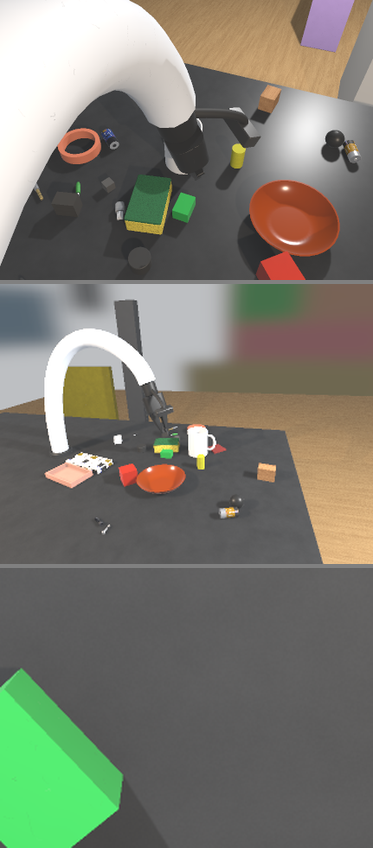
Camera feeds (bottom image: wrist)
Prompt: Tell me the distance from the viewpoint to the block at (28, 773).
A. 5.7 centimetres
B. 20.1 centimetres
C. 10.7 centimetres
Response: B

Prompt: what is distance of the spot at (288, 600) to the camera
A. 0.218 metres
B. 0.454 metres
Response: A

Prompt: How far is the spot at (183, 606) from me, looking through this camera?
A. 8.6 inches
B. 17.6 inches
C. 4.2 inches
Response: A

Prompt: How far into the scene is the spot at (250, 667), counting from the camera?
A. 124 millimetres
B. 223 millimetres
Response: B

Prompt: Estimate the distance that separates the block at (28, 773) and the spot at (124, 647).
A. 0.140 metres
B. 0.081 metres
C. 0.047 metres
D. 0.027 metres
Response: C

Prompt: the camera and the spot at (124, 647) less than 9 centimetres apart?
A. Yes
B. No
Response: B

